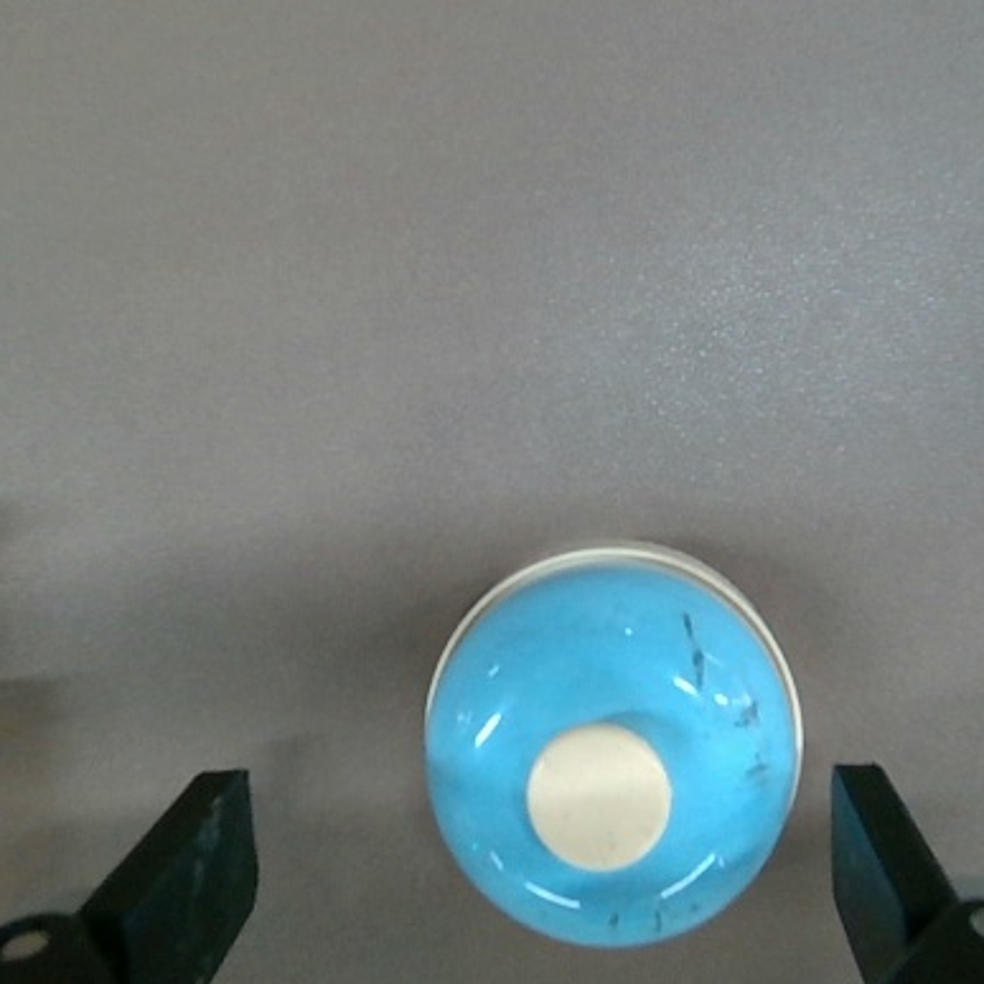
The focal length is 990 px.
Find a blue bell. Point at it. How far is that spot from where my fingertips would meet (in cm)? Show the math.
Where the fingertips would meet: at (540, 787), depth ≈ 16.4 cm
Blue bell: at (614, 776), depth ≈ 14.2 cm
Ahead = object depth − fingertip depth = 14.2 − 16.4 = -2.2 cm
Right of the fingertips ≈ 1.2 cm
Down from the fingertips ≈ -1.0 cm
Total distance = √(ahead² + right² + down²) = √((-2.2)² + 1.2² + (-1.0)²) = 2.7 cm
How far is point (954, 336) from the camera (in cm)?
17.6
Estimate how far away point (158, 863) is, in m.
0.121
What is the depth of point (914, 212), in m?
0.177
